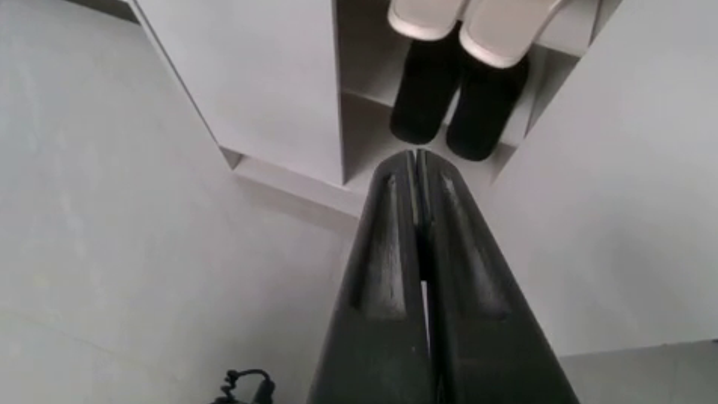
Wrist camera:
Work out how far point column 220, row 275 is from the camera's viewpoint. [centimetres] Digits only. 107.4
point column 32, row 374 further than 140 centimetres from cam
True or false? false
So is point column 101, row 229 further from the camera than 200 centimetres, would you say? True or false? false
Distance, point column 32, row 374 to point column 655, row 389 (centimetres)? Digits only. 129.4
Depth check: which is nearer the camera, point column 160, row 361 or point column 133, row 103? point column 160, row 361
